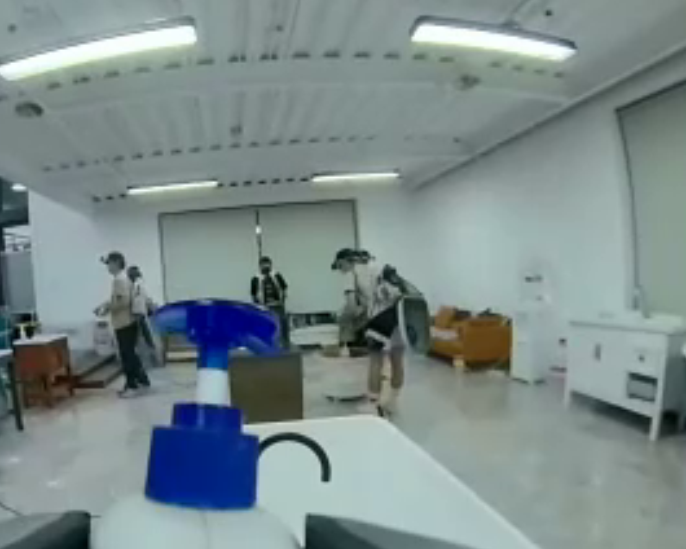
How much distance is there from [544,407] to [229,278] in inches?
170.87

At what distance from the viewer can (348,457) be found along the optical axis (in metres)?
1.324

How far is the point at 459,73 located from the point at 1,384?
4.102 metres

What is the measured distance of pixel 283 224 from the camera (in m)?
5.859

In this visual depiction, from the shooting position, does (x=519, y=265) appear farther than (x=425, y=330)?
Yes

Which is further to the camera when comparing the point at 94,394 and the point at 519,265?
the point at 519,265

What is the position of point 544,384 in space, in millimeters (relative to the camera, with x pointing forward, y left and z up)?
(4028, -2119, -1049)

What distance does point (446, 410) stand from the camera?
3.401 m

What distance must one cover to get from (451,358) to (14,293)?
6995 millimetres

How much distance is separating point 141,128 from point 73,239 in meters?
3.017

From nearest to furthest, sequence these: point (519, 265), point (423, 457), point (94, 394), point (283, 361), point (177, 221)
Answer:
point (423, 457)
point (283, 361)
point (94, 394)
point (519, 265)
point (177, 221)

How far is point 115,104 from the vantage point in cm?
259.6

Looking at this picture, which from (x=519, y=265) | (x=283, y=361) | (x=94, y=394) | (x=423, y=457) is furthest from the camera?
(x=519, y=265)

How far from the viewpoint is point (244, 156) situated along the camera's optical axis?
4719 mm

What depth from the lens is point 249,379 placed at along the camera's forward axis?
2.283 meters

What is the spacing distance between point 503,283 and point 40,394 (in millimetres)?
5508

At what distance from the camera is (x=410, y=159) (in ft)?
17.054

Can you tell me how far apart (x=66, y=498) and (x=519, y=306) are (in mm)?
4470

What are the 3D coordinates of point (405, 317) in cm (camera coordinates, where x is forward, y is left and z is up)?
(299.3, -46.0, -30.7)

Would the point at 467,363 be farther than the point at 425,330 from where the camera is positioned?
Yes

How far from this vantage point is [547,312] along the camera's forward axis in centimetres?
420.3

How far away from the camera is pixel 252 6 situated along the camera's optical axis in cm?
218.5

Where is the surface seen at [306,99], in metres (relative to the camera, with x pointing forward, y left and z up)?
(3.583, 0.265, 1.618)
